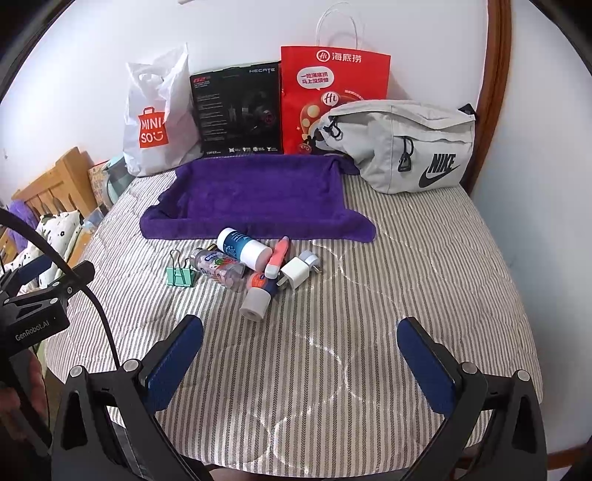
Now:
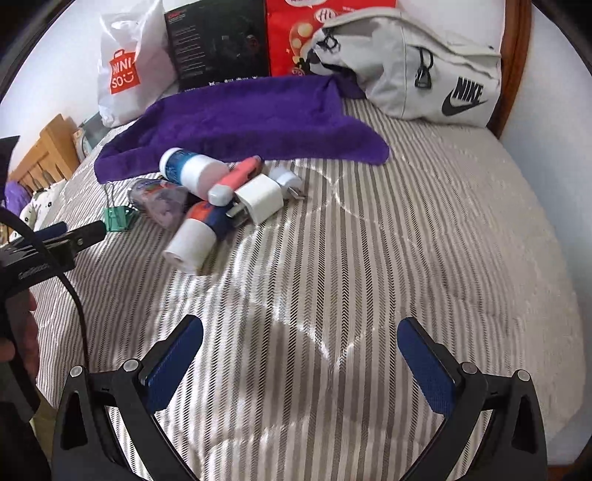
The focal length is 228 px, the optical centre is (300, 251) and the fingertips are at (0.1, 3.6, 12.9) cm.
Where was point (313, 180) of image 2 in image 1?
[325, 257]
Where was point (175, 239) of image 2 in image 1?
[246, 300]
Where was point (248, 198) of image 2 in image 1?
[290, 274]
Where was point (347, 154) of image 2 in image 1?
[347, 236]
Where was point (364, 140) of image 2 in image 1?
[359, 226]
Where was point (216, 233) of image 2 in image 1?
[271, 295]
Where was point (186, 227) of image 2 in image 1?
[251, 292]
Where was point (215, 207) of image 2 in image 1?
[269, 279]
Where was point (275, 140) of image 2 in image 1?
[300, 228]
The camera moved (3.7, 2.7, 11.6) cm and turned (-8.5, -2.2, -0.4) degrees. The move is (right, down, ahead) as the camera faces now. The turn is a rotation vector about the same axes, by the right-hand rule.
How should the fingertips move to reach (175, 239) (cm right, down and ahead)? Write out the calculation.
Match in image 1: (246, 300)
Lens distortion: too large to triangulate
Depth by eye ≈ 14.3 cm
Right of the camera ≈ -8.8 cm
Down from the camera ≈ -0.8 cm
From the fingertips = (right, down, depth) − fingertips = (-8.8, -0.8, 14.3) − (0.1, 3.6, 12.9) = (-8.9, -4.4, 1.4) cm
Would the fingertips close on that exact spot? no
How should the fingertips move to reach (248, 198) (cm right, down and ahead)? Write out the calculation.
Match in image 1: (290, 274)
Lens distortion: small
With the camera's turn undone = (290, 274) rotated by (8.5, 2.2, 0.4) degrees = (299, 240)
Parallax in x = 299 − 248 = 51 px
Pixels from centre = 299 − 300 = -1 px
Depth = (focal length × move right − pixels from centre × move ahead) / parallax = (228 × 3.7 − (-1) × 11.6) / 51 = (843.6 − (-11.6)) / 51 = 855.2 / 51 = 16.8 cm
Right of the camera ≈ -4.0 cm
Down from the camera ≈ -4.1 cm
From the fingertips = (right, down, depth) − fingertips = (-4.0, -4.1, 16.8) − (0.1, 3.6, 12.9) = (-4.1, -7.7, 3.9) cm
Would the fingertips close on that exact spot? no
